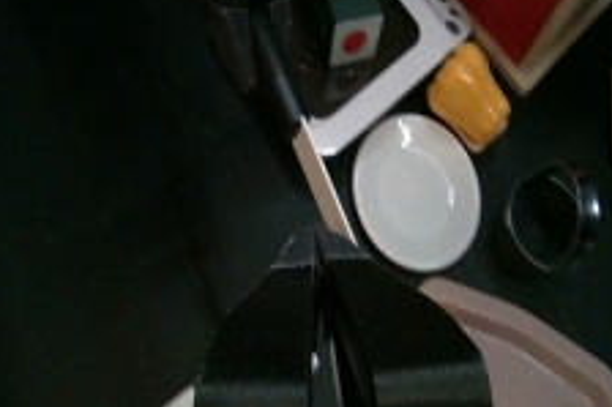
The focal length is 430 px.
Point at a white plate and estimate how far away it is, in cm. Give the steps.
Pixel: (413, 187)
Opposite edges: (353, 193), (479, 193)
Span in pixels = 479 − 353 = 126 px
Physical span ≈ 9.9 cm
Distance from the camera = focal length × physical span / span in pixels = 430 × 9.9 / 126 = 33.8 cm
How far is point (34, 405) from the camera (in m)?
0.28
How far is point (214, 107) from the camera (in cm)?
36.5
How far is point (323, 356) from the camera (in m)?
0.30
